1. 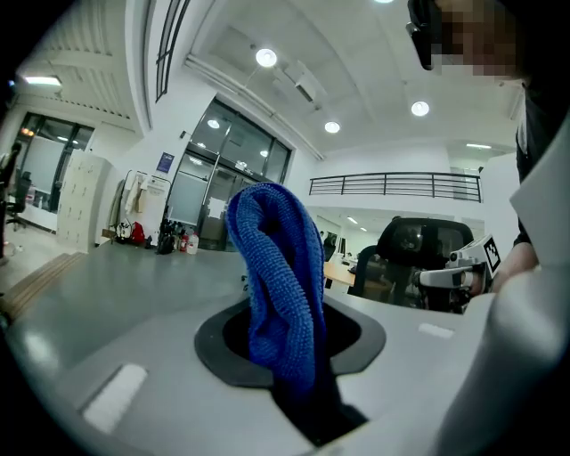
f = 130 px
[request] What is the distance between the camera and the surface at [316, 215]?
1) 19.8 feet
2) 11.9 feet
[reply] 1) 19.8 feet
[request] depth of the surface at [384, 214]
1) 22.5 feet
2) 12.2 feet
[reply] 2) 12.2 feet
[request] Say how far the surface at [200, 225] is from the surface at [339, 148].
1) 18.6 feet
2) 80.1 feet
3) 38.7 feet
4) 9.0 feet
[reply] 1) 18.6 feet
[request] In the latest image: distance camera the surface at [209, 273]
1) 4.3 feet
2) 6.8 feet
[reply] 2) 6.8 feet
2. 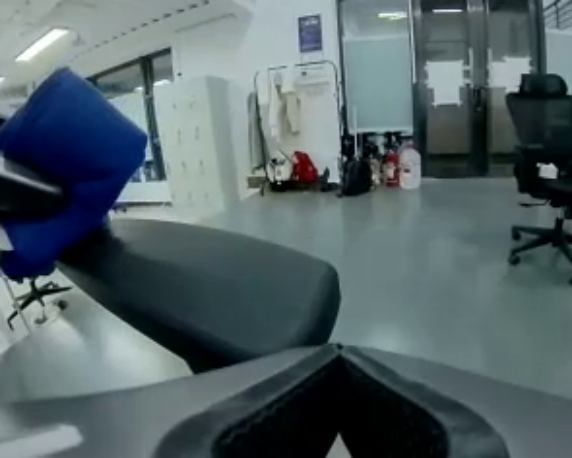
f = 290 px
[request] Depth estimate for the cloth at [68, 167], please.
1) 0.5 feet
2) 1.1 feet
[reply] 1) 0.5 feet
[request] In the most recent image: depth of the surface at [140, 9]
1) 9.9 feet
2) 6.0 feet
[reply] 1) 9.9 feet
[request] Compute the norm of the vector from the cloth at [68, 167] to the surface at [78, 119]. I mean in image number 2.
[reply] 0.1 feet.
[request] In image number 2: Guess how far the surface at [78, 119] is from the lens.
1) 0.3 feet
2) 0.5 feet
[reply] 2) 0.5 feet
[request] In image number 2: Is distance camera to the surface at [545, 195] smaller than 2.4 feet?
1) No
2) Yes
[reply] 1) No
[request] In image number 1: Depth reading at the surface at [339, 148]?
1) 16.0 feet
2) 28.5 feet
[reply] 1) 16.0 feet
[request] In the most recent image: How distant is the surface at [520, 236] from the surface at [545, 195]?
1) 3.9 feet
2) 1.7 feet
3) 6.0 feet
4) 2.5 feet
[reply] 2) 1.7 feet
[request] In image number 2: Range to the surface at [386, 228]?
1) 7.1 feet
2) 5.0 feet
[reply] 1) 7.1 feet
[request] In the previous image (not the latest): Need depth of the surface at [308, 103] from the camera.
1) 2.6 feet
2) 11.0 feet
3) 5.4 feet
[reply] 2) 11.0 feet
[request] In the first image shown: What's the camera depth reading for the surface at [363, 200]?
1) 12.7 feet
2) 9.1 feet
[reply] 1) 12.7 feet
